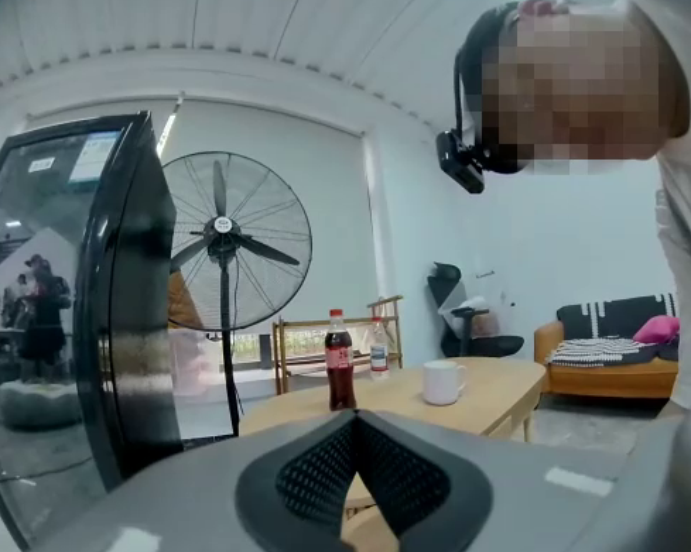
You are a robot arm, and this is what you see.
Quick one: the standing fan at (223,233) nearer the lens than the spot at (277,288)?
Yes
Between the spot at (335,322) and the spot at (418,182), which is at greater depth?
The spot at (418,182) is farther.
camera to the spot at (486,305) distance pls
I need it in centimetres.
It's 133.8 centimeters away.
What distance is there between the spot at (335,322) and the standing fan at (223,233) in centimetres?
The distance is about 57.1 centimeters.
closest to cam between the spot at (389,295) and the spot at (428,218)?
The spot at (389,295) is nearer.
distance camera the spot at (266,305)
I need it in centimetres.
Depth: 80.7 centimeters.
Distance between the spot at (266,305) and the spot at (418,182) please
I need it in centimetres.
approx 189.7 centimeters
